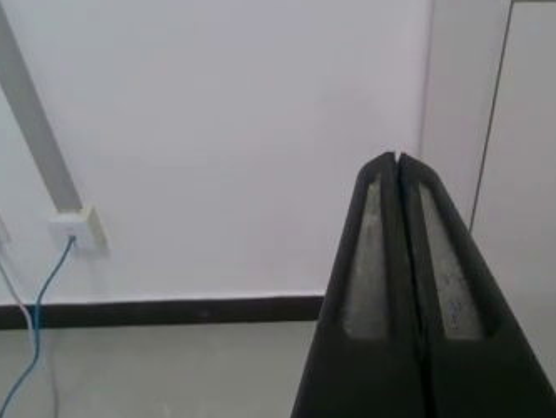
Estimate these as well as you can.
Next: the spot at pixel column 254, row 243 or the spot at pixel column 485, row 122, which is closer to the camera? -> spot at pixel column 485, row 122
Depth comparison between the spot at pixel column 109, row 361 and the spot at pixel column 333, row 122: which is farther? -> spot at pixel column 109, row 361
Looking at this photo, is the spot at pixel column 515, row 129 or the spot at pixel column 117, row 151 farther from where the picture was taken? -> spot at pixel column 117, row 151
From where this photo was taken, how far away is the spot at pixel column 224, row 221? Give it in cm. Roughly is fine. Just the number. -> 80
